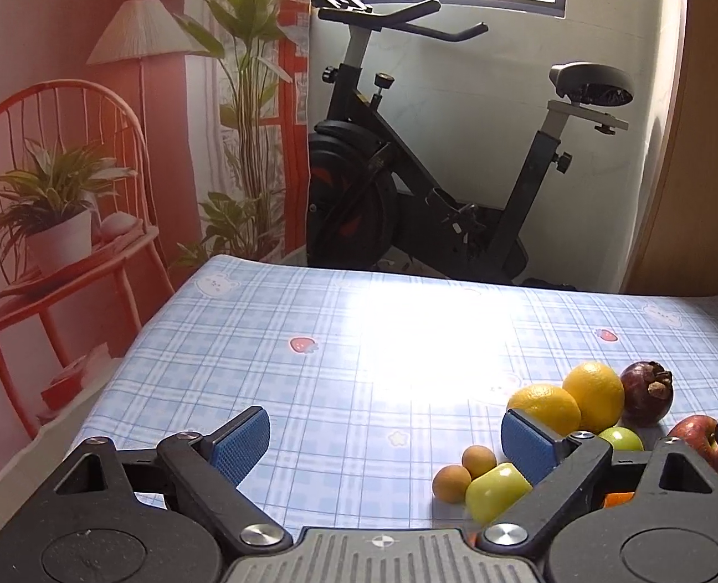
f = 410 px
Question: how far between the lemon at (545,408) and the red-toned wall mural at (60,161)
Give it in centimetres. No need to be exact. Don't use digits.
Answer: seventy-five centimetres

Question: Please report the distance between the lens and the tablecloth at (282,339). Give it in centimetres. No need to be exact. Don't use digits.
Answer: forty-two centimetres

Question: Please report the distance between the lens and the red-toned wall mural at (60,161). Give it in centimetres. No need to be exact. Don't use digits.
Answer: fifty-three centimetres

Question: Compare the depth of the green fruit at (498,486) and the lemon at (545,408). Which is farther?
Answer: the lemon

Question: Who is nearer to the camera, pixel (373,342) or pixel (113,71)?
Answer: pixel (373,342)

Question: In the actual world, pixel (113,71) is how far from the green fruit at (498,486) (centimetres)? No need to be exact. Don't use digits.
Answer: seventy-eight centimetres

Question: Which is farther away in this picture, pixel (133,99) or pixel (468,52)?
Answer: pixel (468,52)

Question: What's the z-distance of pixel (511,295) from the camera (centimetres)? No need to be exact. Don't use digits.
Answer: fifty centimetres

